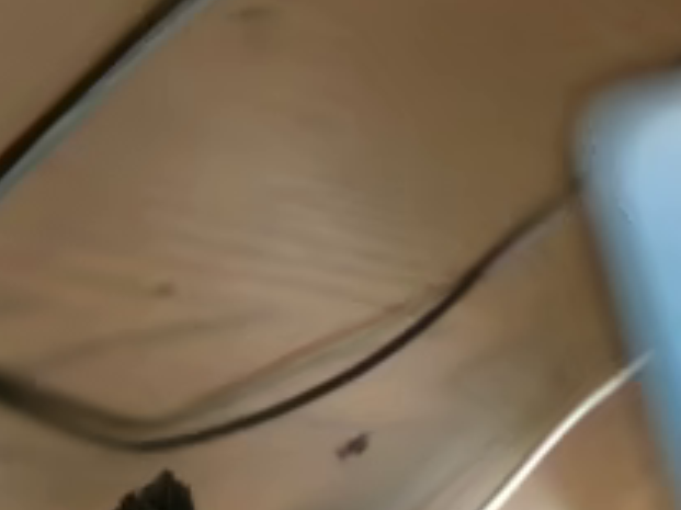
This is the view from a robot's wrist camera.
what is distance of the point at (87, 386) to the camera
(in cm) The distance from the camera to the point at (87, 386) is 32.9 cm.
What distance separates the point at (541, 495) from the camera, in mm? From where the picture was taken, the point at (541, 495) is about 792 mm away.
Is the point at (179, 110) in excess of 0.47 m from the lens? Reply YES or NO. NO
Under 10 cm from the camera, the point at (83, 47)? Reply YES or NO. NO
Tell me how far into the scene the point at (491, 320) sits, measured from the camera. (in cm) The distance from the camera to the point at (491, 320) is 46.0 cm.
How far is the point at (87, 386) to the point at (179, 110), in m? Between the point at (87, 386) and the point at (179, 110), the distance is 0.108 m.
